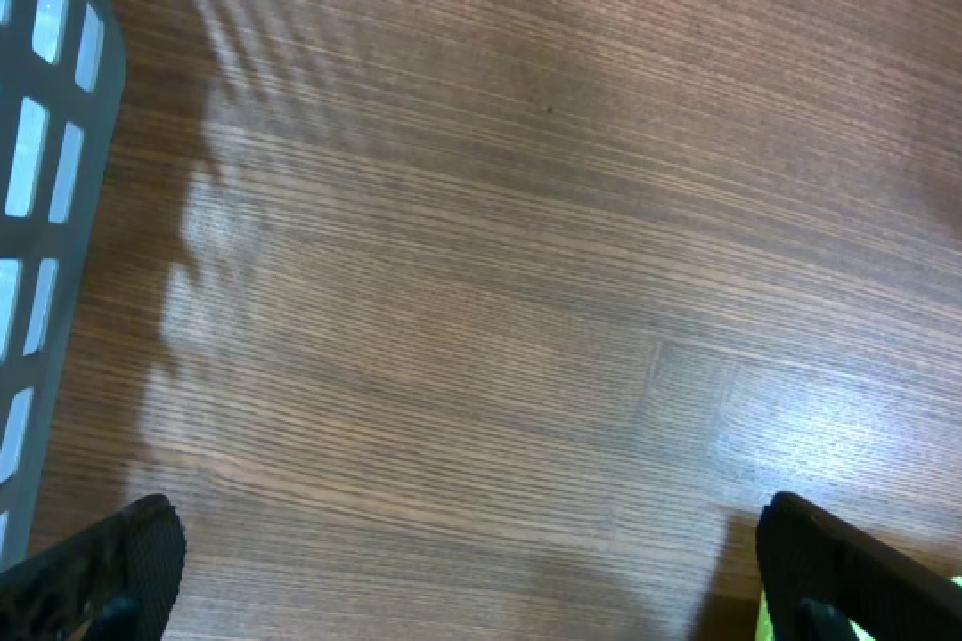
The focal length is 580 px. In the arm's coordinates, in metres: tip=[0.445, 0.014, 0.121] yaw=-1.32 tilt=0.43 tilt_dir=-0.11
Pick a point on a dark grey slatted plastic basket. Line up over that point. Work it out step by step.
Dark grey slatted plastic basket: pixel (11, 61)
Going straight down, the gripper lands at: (416, 389)
Error right in the picture ~ -0.099 m
Error up in the picture ~ 0.092 m
Picture right, in the arm's axes = (cos(yaw), sin(yaw)) = (cos(-1.32), sin(-1.32)) = (0.248, -0.969)
Picture up, in the arm's axes = (-sin(yaw), cos(yaw)) = (0.969, 0.248)
Move = error right * picture right + error up * picture up = -0.099 * (0.248, -0.969) + 0.092 * (0.969, 0.248) = (0.065, 0.119) m
New position = tip + move = (0.445, 0.014) + (0.065, 0.119) = (0.510, 0.133) m
Length of the move = sqrt(0.065**2 + 0.119**2) = 0.136 m
Lined up to begin with (within 0.02 m)? 0.136 >= 0.02, so no
